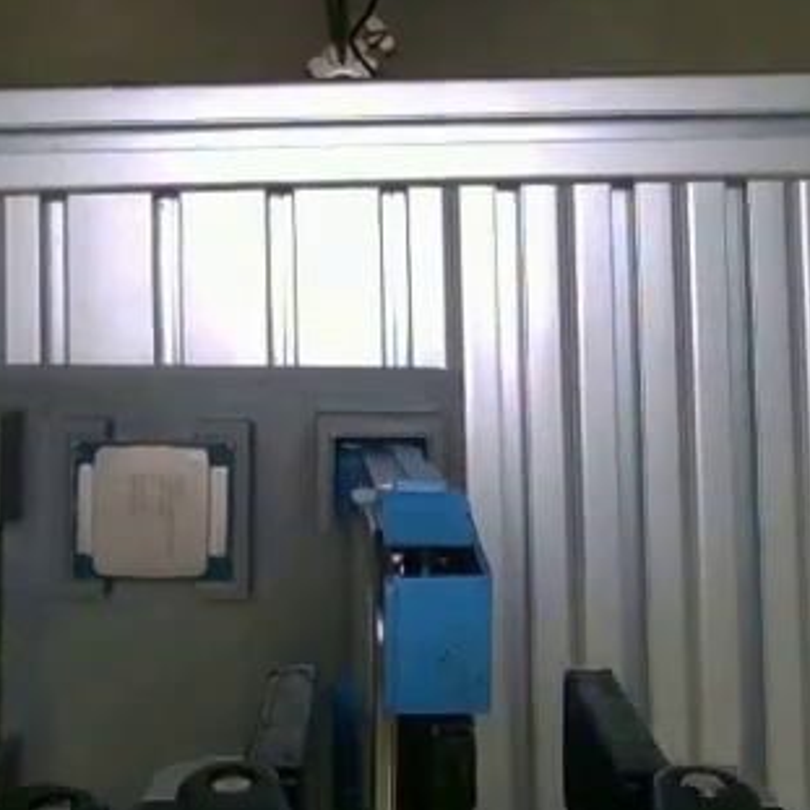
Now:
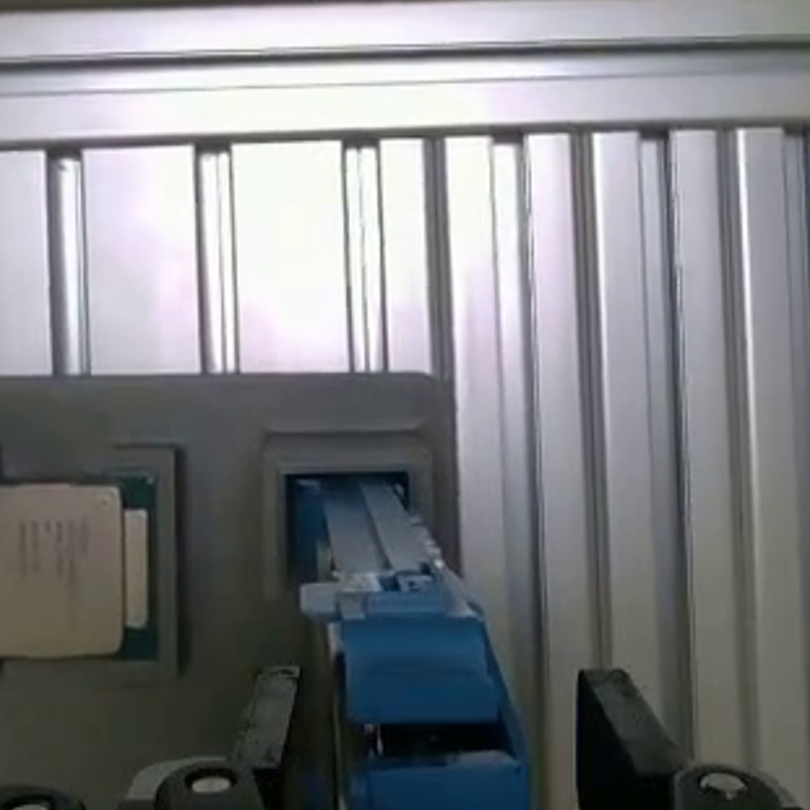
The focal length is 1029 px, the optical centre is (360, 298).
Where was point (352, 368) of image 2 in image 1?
[385, 363]
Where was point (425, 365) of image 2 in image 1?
[441, 362]
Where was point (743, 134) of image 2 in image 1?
[693, 186]
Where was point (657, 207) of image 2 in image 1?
[624, 242]
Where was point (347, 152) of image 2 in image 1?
[383, 196]
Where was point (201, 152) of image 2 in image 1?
[271, 195]
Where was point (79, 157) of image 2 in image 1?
[177, 198]
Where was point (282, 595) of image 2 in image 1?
[331, 528]
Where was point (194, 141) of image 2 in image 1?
[265, 187]
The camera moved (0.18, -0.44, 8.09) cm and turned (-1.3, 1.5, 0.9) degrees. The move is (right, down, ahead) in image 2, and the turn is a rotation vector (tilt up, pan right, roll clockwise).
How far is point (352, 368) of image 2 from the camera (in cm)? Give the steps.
Match in image 1: (385, 363)
Lens distortion: small
With the camera's turn undone = (385, 363) rotated by (1.3, -1.5, -0.9) degrees = (359, 339)
Disparity in y = 339 − 368 = -29 px
Pixels from centre = 339 − 298 = 41 px
Depth = (focal length × move down − pixels from centre × move ahead) / disparity = (1029 × (-0.44) − 41 × 8.09) / (-29) = (-452.76 − 331.69) / (-29) = -784.45 / (-29) = 27.1 cm
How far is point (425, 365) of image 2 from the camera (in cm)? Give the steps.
Match in image 1: (441, 362)
Lens distortion: small
With the camera's turn undone = (441, 362) rotated by (1.3, -1.5, -0.9) degrees = (415, 337)
Disparity in y = 337 − 365 = -28 px
Pixels from centre = 337 − 298 = 39 px
Depth = (focal length × move down − pixels from centre × move ahead) / disparity = (1029 × (-0.44) − 39 × 8.09) / (-28) = (-452.76 − 315.51) / (-28) = -768.27 / (-28) = 27.4 cm
